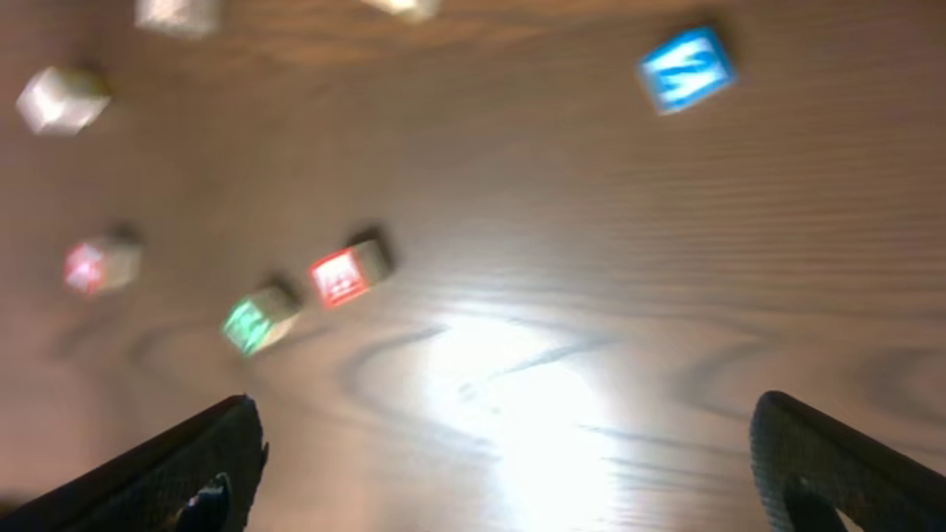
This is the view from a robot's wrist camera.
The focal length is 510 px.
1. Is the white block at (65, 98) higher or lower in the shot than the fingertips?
higher
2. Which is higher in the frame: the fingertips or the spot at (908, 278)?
the spot at (908, 278)
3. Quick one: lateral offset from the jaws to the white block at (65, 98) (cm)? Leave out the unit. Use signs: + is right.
-31.8
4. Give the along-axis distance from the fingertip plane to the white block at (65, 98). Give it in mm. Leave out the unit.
306
